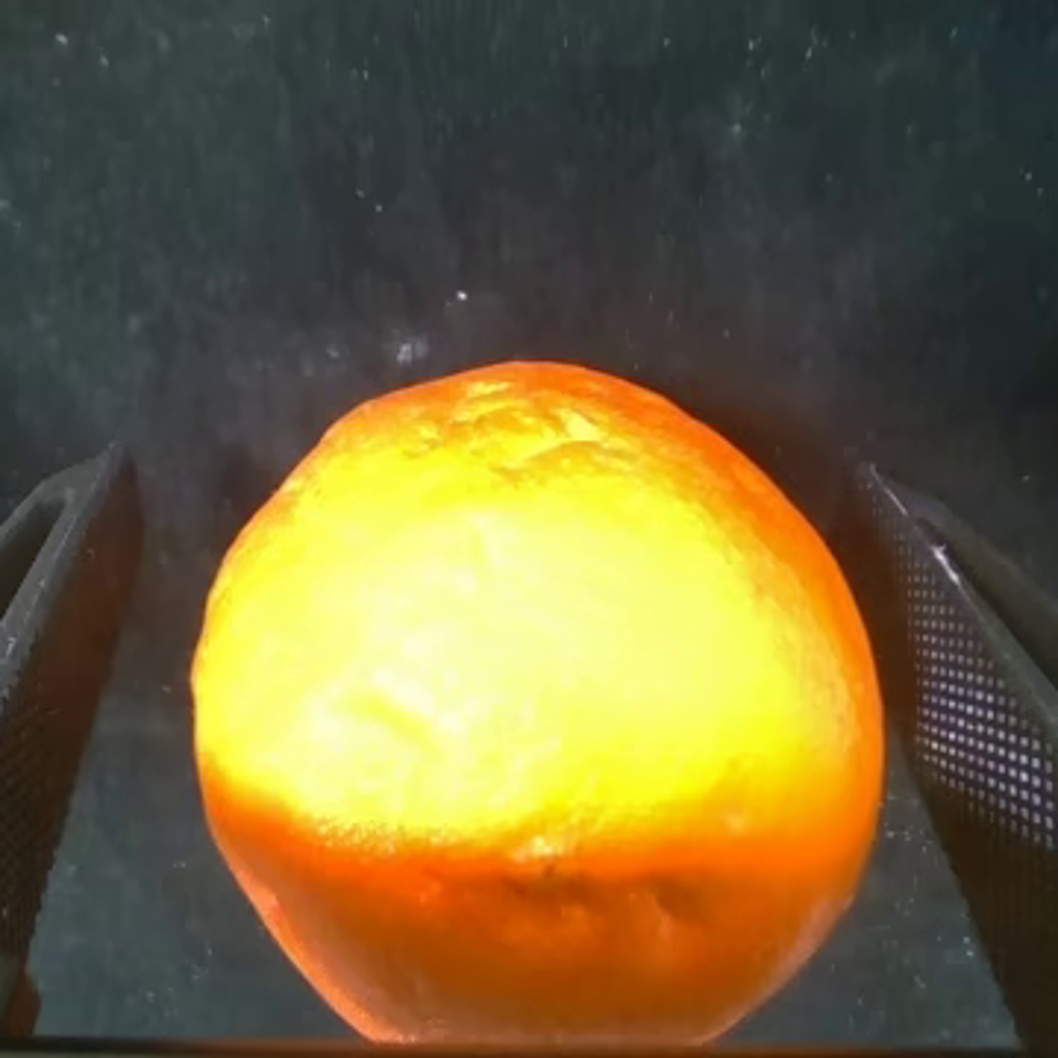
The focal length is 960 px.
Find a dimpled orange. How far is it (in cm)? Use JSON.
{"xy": [533, 680], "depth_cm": 7.4}
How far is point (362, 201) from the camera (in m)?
0.123
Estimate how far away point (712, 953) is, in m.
0.077
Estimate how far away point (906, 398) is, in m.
0.126
